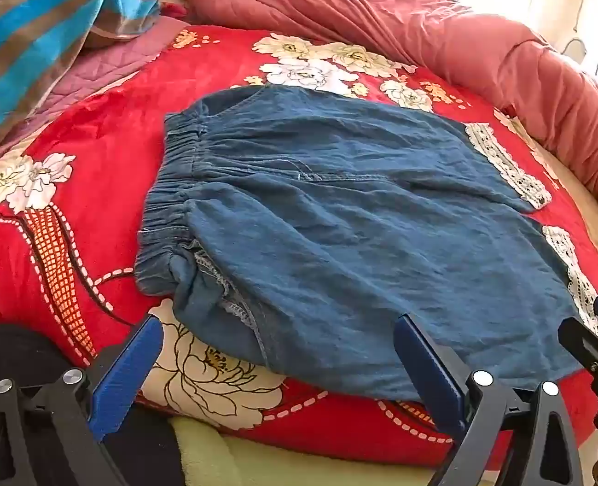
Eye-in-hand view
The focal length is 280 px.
The depth gap between the spot at 332,245 and the farther spot at 364,118 is thirteen centimetres.
Seen from the camera, of the spot at 475,265 and the spot at 160,243 the further one is the spot at 475,265.
Of the spot at 442,196 and the spot at 391,411, the lower depth value goes to the spot at 391,411.
From where the picture was taken, the spot at 408,122 is about thirty-six centimetres away.
distance from the spot at 332,245 to the spot at 475,265 is roughly thirteen centimetres
